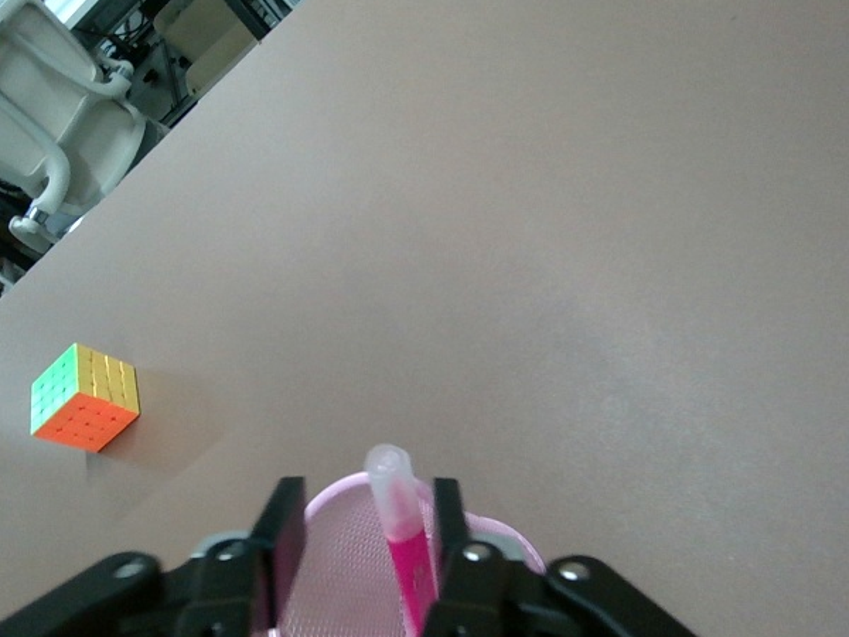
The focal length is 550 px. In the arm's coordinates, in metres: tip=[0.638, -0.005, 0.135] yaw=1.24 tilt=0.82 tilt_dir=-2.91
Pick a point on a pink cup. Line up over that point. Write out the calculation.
Pink cup: at (331, 579)
Going straight down, the gripper lands at: (422, 549)
Offset right in the picture ≈ -0.061 m
Offset up in the picture ≈ -0.002 m
Picture right, in the arm's axes = (cos(yaw), sin(yaw)) = (cos(1.24), sin(1.24)) = (0.325, 0.946)
Picture up, in the arm's axes = (-sin(yaw), cos(yaw)) = (-0.946, 0.325)
Move = offset right × picture right + offset up × picture up = -0.061 × (0.325, 0.946) + (-0.002) × (-0.946, 0.325) = (-0.018, -0.058) m
New position = tip + move = (0.638, -0.005) + (-0.018, -0.058) = (0.620, -0.063) m
Length of the move = √((-0.018)² + (-0.058)²) = 0.061 m
Lined up before the move (within 0.02 m)? 0.061 ≥ 0.02, so no
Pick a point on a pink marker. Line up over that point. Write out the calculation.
Pink marker: at (399, 521)
Going straight down, the gripper lands at: (422, 549)
Offset right in the picture ≈ -0.004 m
Offset up in the picture ≈ 0.007 m
Picture right, in the arm's axes = (cos(yaw), sin(yaw)) = (cos(1.24), sin(1.24)) = (0.325, 0.946)
Picture up, in the arm's axes = (-sin(yaw), cos(yaw)) = (-0.946, 0.325)
Move = offset right × picture right + offset up × picture up = -0.004 × (0.325, 0.946) + 0.007 × (-0.946, 0.325) = (-0.008, -0.002) m
New position = tip + move = (0.638, -0.005) + (-0.008, -0.002) = (0.630, -0.007) m
Length of the move = √((-0.008)² + (-0.002)²) = 0.008 m
Lined up before the move (within 0.02 m)? 0.008 < 0.02, so yes
